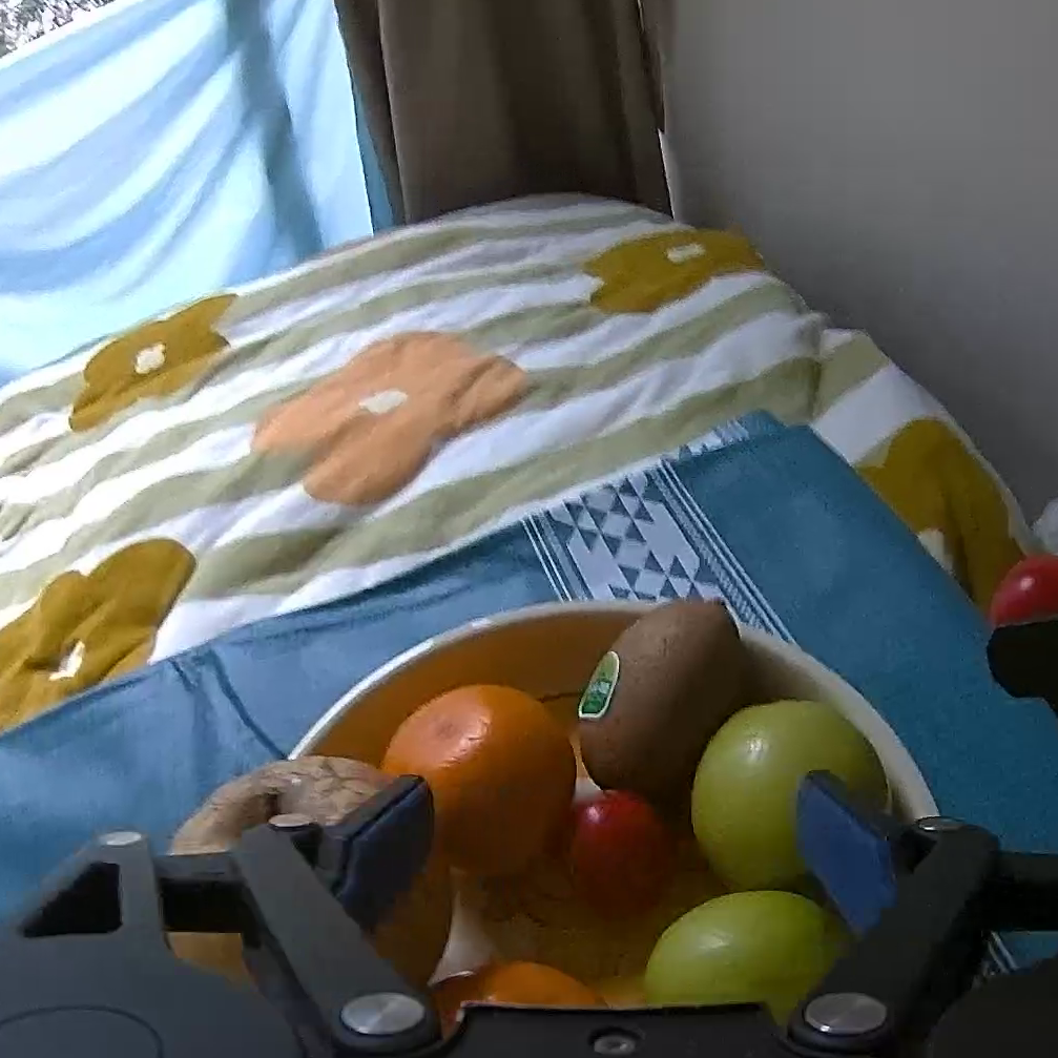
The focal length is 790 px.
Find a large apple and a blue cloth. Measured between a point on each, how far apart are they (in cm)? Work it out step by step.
Large apple: at (753, 766), depth: about 19.6 cm
Blue cloth: at (169, 150), depth: about 107.0 cm
Gap in the image plane: about 121.6 cm
Depth gap = 107.0 - 19.6 = 87.4 cm
Distance = sqrt(gap in the image plane^2 + depth gap^2) = sqrt(121.6^2 + 87.4^2) = 149.8 cm
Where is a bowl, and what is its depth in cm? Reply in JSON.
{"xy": [543, 647], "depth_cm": 26.3}
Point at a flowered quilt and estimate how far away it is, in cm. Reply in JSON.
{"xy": [315, 430], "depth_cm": 74.9}
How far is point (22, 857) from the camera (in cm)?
24.4
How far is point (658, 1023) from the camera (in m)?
0.06
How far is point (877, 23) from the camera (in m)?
0.68
